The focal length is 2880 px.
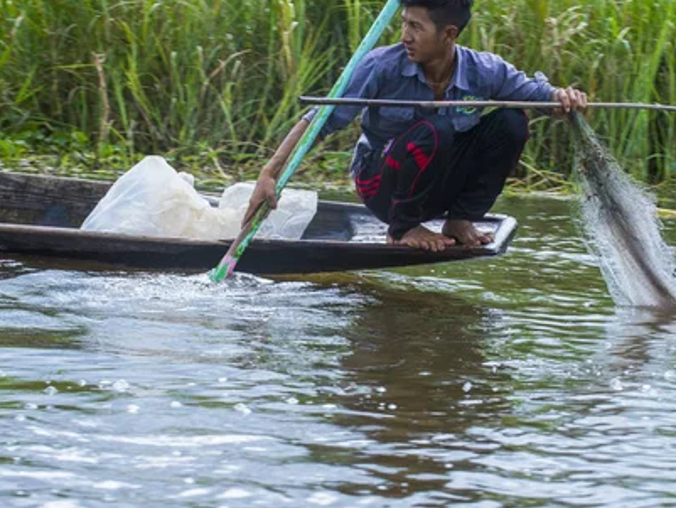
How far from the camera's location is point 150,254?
9.77 metres

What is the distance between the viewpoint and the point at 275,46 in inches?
617

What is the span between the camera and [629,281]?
31.9 feet

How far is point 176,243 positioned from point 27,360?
7.44 ft

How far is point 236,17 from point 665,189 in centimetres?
257

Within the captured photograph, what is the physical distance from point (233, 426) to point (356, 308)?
2980 mm

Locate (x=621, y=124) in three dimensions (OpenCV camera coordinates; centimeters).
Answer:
(151, -69, 1527)

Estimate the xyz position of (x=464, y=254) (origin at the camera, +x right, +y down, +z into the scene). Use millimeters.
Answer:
(412, 0, 9362)

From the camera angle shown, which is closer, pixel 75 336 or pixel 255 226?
pixel 75 336

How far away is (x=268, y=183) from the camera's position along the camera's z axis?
9511mm

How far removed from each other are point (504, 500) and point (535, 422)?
1083mm

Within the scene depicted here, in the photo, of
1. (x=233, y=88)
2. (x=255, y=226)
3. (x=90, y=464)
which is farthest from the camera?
(x=233, y=88)

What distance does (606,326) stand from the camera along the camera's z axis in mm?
9114

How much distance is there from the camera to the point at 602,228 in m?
9.73

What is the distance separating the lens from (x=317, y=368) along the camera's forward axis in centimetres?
758

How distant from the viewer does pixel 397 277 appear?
1082 cm

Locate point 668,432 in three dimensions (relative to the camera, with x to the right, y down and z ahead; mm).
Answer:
(764, 413, 6644)

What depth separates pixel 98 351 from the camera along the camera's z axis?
7.72 metres

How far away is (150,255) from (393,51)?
109 cm

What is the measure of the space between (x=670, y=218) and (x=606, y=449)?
297 inches

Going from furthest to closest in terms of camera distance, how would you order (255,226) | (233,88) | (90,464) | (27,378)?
(233,88)
(255,226)
(27,378)
(90,464)

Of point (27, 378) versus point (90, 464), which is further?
point (27, 378)
